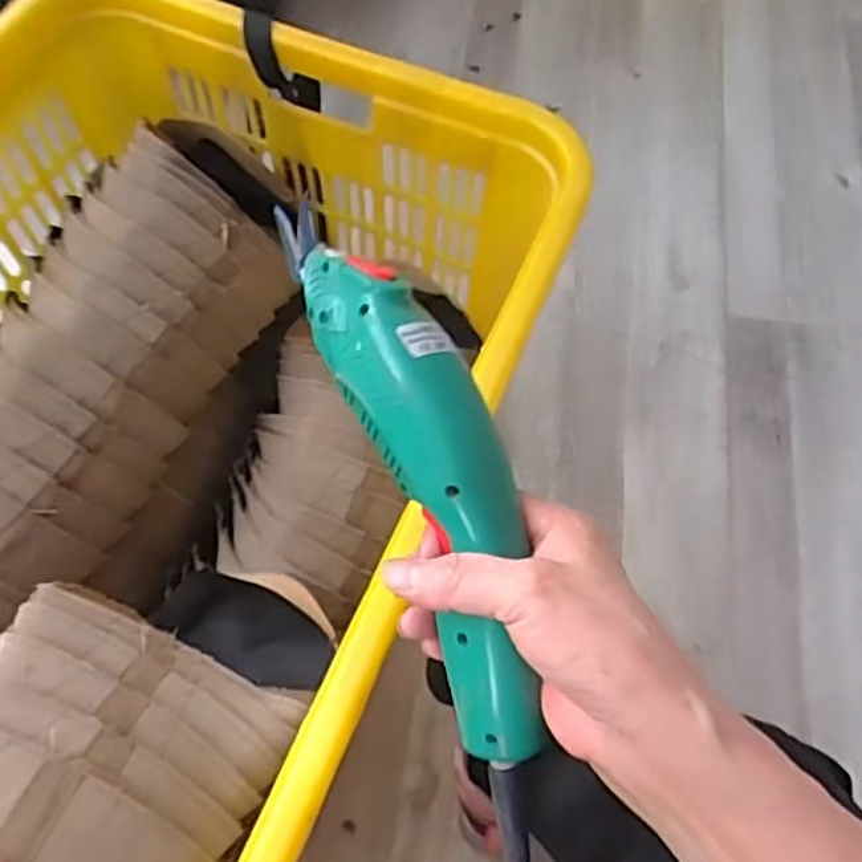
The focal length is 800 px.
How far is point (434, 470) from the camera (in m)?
0.300
